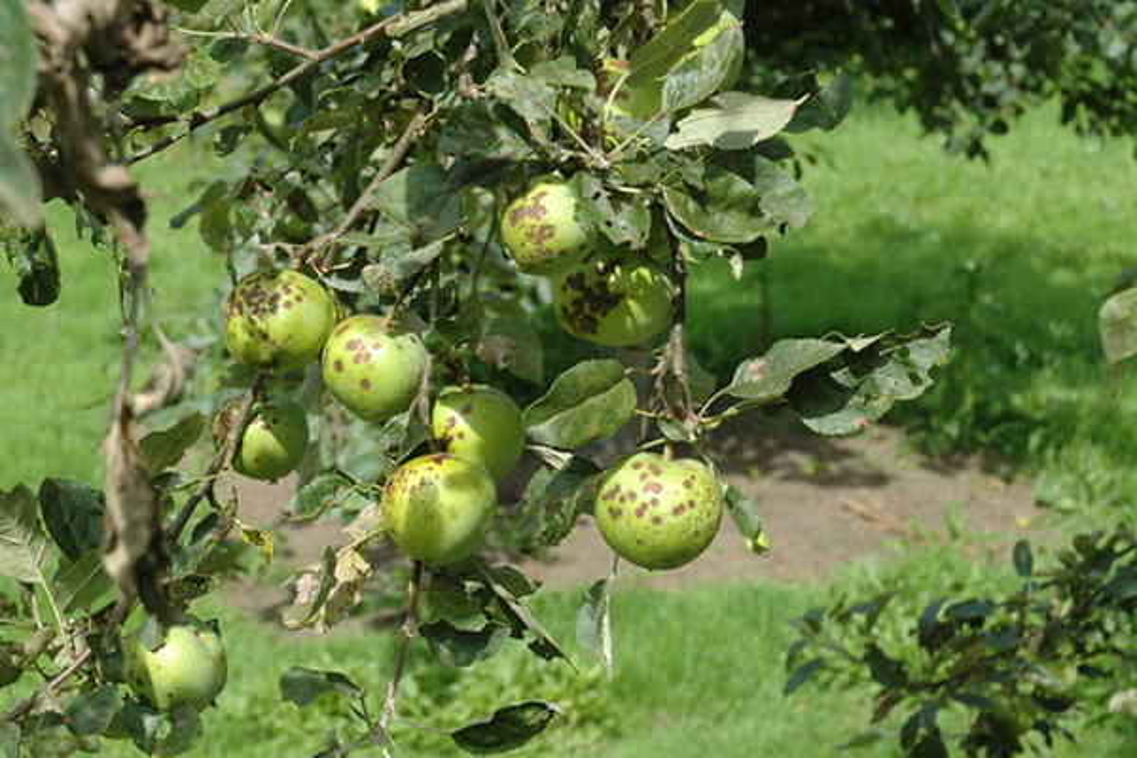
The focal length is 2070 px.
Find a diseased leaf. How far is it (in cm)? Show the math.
Pixel: (582, 406)
Opposite edges: (529, 434), (630, 381)
Span in pixels = sqrt((630 - 529)^2 + (434 - 381)^2) = 114 px
Real span ≈ 5.9 cm
Depth = focal length * real span / span in pixels = 2070 * 5.9 / 114 = 107.1 cm
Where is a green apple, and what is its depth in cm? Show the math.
Pixel: (658, 510)
Opposite edges: (595, 508), (721, 512)
Span in pixels = sqrt((721 - 595)^2 + (512 - 508)^2) = 126 px
Real span ≈ 6.6 cm
Depth = focal length * real span / span in pixels = 2070 * 6.6 / 126 = 108.4 cm
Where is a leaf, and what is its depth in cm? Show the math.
Pixel: (868, 379)
Opposite edges: (796, 414), (948, 340)
Span in pixels = sqrt((948 - 796)^2 + (414 - 340)^2) = 169 px
Real span ≈ 9.1 cm
Depth = focal length * real span / span in pixels = 2070 * 9.1 / 169 = 111.5 cm
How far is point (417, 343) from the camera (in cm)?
118.0
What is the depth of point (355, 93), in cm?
138.0
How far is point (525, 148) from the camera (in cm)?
112.0
